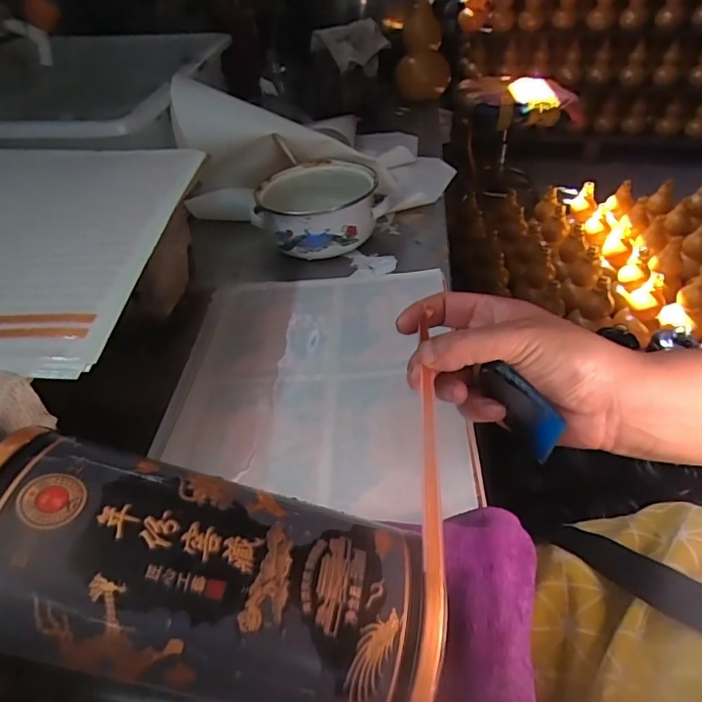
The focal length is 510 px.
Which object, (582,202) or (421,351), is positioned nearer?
(421,351)

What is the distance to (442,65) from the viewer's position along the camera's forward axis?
94.7 cm

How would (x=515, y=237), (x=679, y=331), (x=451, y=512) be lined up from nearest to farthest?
(x=451, y=512) < (x=679, y=331) < (x=515, y=237)

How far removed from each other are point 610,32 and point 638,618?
212.5cm

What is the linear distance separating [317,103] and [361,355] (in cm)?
67.6

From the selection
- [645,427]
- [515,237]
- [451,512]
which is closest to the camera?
[645,427]

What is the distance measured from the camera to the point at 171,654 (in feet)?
0.518

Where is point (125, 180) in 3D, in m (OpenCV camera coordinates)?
(-0.219, -0.166, 0.499)

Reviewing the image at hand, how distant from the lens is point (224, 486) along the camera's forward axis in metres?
0.197

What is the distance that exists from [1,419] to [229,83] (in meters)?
0.904

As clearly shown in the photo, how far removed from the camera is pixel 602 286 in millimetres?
1078

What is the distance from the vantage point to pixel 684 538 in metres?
0.345

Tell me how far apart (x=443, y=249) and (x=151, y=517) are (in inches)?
17.97

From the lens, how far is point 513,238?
136.3 centimetres

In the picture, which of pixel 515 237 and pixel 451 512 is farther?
pixel 515 237

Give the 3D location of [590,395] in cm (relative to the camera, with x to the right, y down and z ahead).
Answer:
(12.5, 2.3, 26.8)

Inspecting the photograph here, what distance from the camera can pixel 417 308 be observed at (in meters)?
0.316

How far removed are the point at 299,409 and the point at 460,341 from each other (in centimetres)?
16.4

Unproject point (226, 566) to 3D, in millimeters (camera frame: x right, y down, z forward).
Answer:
(-41, 71, 168)

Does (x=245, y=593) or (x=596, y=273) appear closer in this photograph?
(x=245, y=593)

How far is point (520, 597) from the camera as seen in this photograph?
23.9 cm

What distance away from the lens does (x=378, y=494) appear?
330 mm

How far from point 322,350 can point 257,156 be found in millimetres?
310
